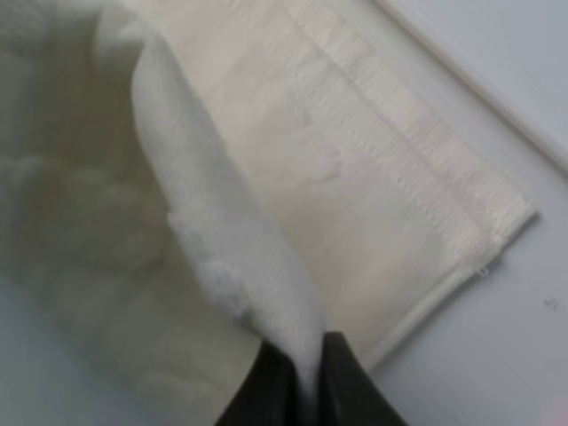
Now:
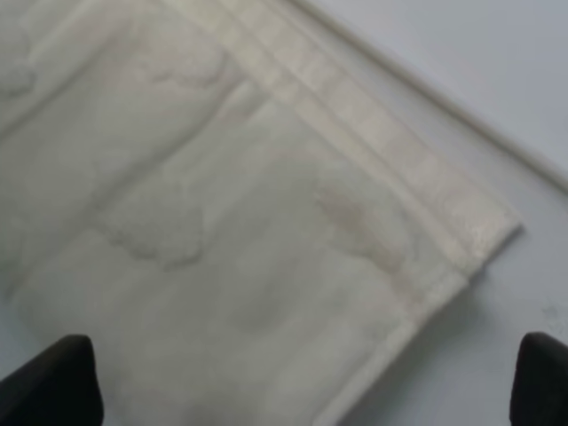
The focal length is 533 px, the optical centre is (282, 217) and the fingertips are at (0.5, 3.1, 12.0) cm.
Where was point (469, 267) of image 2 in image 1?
[489, 253]
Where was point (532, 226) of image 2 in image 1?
[549, 215]
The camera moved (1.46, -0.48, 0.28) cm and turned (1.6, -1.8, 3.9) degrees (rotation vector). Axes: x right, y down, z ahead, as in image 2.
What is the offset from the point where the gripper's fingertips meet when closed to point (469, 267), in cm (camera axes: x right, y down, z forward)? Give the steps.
Match in image 1: (489, 253)
Lens distortion: small
With the camera's turn undone = (489, 253) rotated by (-1.6, 1.8, -3.9) degrees = (511, 254)
Parallax in x = 511 - 469 = 42 px
Pixels from centre = 511 - 282 = 229 px
Depth = (focal length * move right - pixels from centre * move ahead) / parallax = (533 * 1.46 - 229 * 0.28) / 42 = (778.18 - 64.12) / 42 = 714.06 / 42 = 17.0 cm
Right of the camera = (x - centre x) * depth / focal length = (469 - 282) * 17.0 / 533 = 6.0 cm
Down from the camera = (y - centre y) * depth / focal length = (267 - 217) * 17.0 / 533 = 1.6 cm
Offset = (right, down, depth) - fingertips = (6.0, 1.6, 17.0) - (0.5, 3.1, 12.0) = (5.5, -1.5, 5.0) cm
Between the fingers? no
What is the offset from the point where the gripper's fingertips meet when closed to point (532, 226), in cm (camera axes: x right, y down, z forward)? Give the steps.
Match in image 1: (549, 215)
Lens distortion: small
With the camera's turn undone = (549, 215) rotated by (-1.6, 1.8, -3.9) degrees = (570, 211)
Parallax in x = 570 - 532 = 38 px
Pixels from centre = 570 - 282 = 288 px
Depth = (focal length * move right - pixels from centre * move ahead) / parallax = (533 * 1.46 - 288 * 0.28) / 38 = (778.18 - 80.64) / 38 = 697.54 / 38 = 18.4 cm
Right of the camera = (x - centre x) * depth / focal length = (532 - 282) * 18.4 / 533 = 8.6 cm
Down from the camera = (y - centre y) * depth / focal length = (226 - 217) * 18.4 / 533 = 0.3 cm
Offset = (right, down, depth) - fingertips = (8.6, 0.3, 18.4) - (0.5, 3.1, 12.0) = (8.1, -2.8, 6.4) cm
Between the fingers? no
